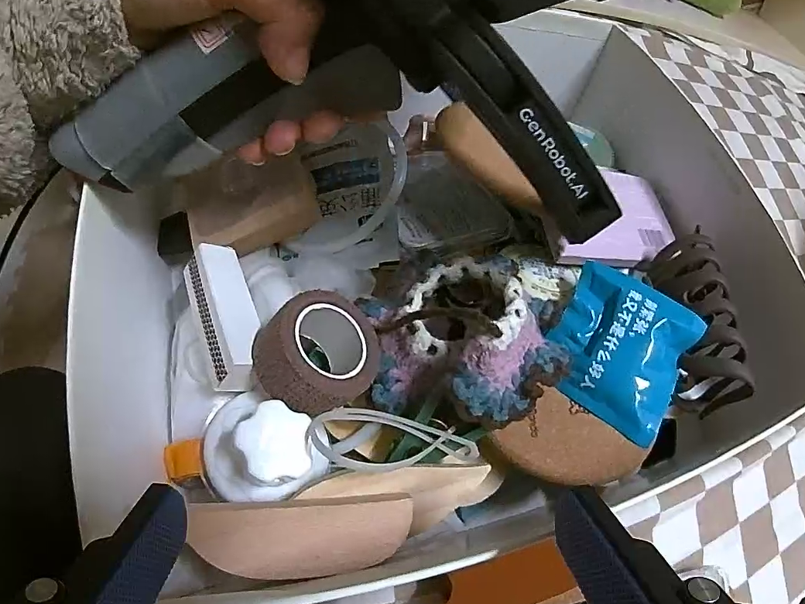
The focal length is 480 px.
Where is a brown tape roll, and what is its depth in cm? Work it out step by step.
Pixel: (315, 357)
Edges: (275, 397), (361, 312)
Size in the image = sqrt((361 - 275)^2 + (397 - 312)^2) = 121 px
Physical size: about 4.5 cm
Depth = focal length * physical size / size in the image = 480 * 4.5 / 121 = 17.9 cm
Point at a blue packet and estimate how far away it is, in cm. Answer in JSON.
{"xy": [625, 336], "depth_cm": 18.2}
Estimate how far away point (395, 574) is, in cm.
11.3
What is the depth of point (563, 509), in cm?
10.5
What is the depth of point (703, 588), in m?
0.064
